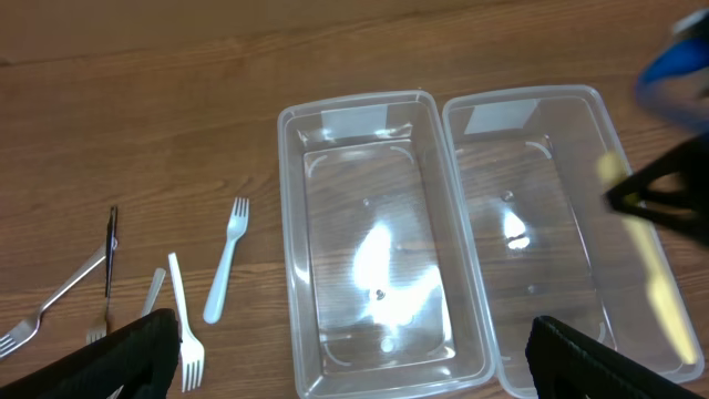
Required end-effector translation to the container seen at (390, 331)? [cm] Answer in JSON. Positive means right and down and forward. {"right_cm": 4.2, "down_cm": 25.8, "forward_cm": 24.6}
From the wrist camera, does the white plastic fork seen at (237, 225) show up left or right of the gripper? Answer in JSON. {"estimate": "left"}
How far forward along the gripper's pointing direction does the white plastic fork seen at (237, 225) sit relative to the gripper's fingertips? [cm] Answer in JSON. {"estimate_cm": 34.1}
